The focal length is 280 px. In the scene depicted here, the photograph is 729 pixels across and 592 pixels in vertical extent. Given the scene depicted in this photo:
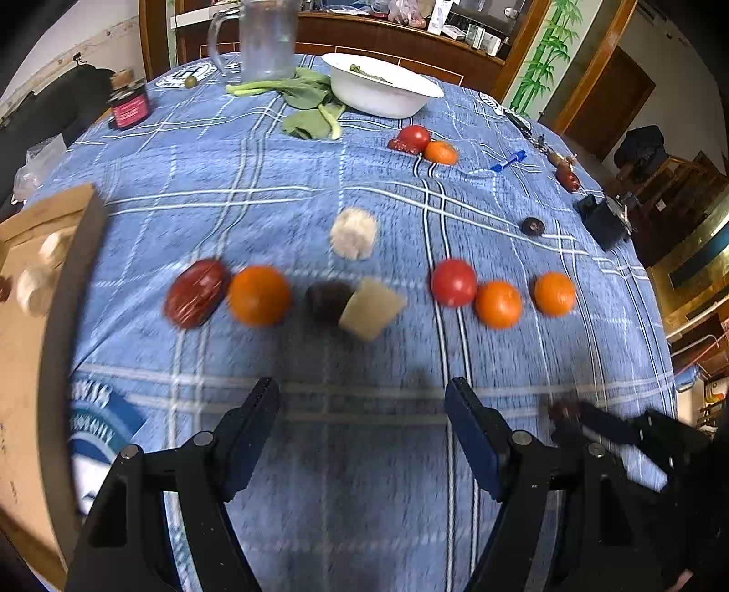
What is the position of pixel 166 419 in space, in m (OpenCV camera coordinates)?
(-0.105, 0.060, 0.113)

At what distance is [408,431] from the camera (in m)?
0.137

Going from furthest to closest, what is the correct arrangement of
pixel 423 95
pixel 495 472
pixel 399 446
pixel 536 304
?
pixel 423 95
pixel 536 304
pixel 399 446
pixel 495 472

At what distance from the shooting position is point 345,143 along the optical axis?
0.211 metres

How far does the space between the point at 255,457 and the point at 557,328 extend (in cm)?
22.4

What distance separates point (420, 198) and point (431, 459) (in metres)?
0.186

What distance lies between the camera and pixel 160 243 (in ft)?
0.515

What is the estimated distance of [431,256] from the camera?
193 mm

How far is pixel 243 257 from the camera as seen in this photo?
160mm

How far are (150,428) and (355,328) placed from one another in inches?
5.02

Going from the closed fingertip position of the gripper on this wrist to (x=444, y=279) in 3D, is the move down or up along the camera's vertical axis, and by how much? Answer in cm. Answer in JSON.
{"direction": "up", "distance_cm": 5.1}

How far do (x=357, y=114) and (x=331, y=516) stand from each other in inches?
14.32

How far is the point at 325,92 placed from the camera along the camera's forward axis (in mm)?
257

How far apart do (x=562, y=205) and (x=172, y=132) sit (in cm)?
47.8

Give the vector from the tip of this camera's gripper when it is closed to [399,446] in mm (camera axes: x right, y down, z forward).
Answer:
(19, 39, 2)

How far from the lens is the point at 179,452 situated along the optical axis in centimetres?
6.1

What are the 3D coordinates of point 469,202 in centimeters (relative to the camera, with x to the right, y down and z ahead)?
(9.5, -9.3, 22.5)

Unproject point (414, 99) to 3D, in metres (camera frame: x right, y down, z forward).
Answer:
(0.056, -0.225, 0.241)

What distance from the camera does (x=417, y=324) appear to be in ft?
0.546

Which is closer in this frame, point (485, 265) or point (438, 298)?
point (438, 298)

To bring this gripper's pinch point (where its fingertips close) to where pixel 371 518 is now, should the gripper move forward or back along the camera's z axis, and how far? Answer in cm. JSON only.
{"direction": "back", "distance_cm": 1.8}

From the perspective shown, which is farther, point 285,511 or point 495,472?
point 285,511

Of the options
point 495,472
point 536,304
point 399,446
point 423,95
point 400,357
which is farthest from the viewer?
point 423,95

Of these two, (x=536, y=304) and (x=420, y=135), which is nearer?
(x=536, y=304)

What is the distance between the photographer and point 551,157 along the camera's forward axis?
0.339 m

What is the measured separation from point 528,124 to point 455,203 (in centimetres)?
42.4

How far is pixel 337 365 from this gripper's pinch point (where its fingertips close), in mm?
21
